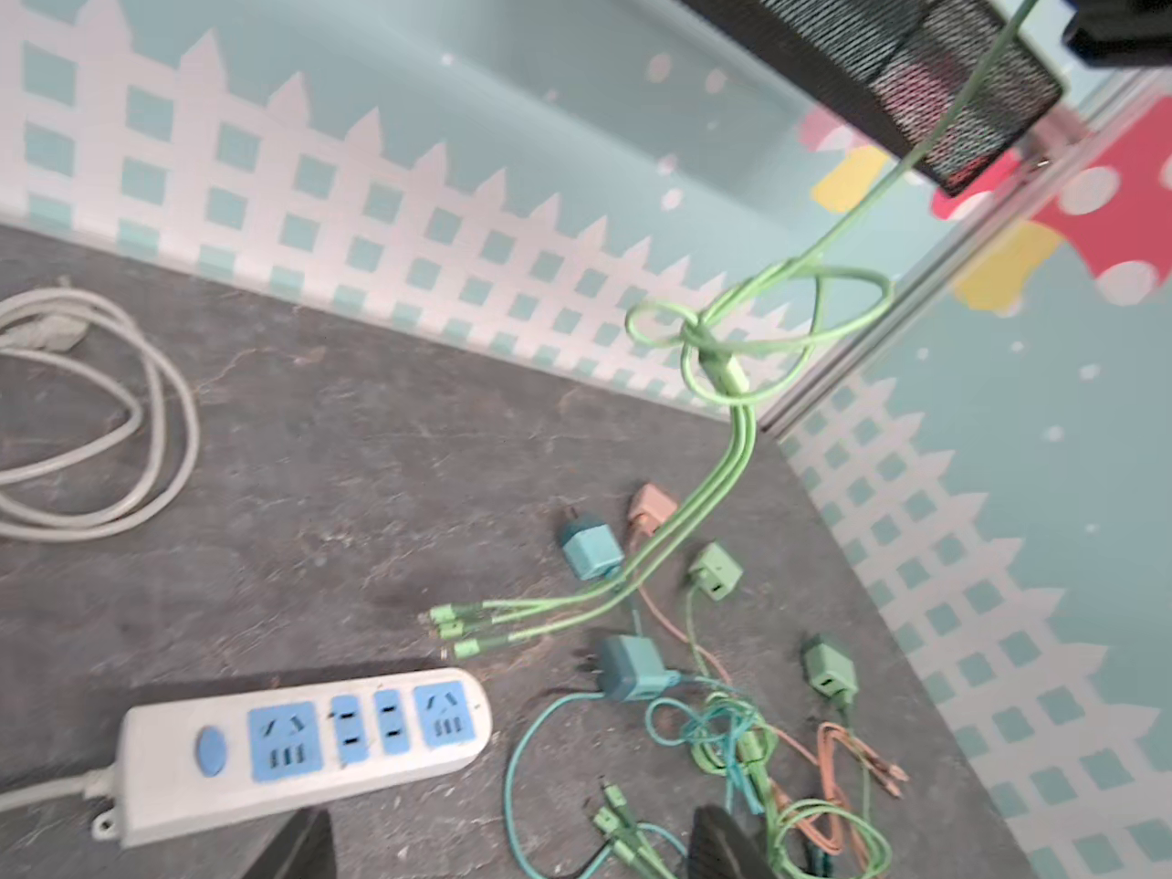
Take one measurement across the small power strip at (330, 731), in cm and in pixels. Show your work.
True size ≈ 19.0 cm
Opposite edges: (114, 781), (485, 697)
Size in the image = √((485 - 114)² + (781 - 697)²) = 380 px
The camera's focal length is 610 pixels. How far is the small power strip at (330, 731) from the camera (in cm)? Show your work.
Depth = focal length · true size / size in the image = 610 · 19.0 / 380 = 30.5 cm
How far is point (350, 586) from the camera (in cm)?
40.9
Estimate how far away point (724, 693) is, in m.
0.527
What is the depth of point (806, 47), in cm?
36.8
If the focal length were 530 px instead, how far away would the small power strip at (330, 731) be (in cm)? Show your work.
Depth = focal length · true size / size in the image = 530 · 19.0 / 380 = 26.5 cm
